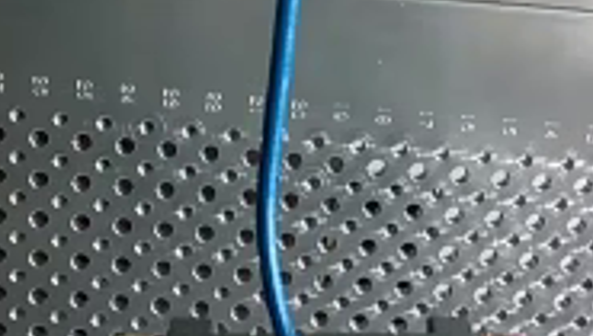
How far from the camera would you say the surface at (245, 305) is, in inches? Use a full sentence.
The camera sees the surface at (245, 305) at a depth of 18.5 in.

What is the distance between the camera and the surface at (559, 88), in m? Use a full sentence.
The distance from the camera to the surface at (559, 88) is 0.445 m.

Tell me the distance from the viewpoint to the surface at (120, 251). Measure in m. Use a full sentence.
Along the camera's viewing axis, the surface at (120, 251) is 0.460 m out.

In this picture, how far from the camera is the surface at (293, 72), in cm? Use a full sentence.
Looking through the camera, the surface at (293, 72) is about 44.1 cm away.

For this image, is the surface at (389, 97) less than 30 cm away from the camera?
No.

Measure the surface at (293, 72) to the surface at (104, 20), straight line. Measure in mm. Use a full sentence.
Taking depth into account, the surface at (293, 72) and the surface at (104, 20) are 87 mm apart.

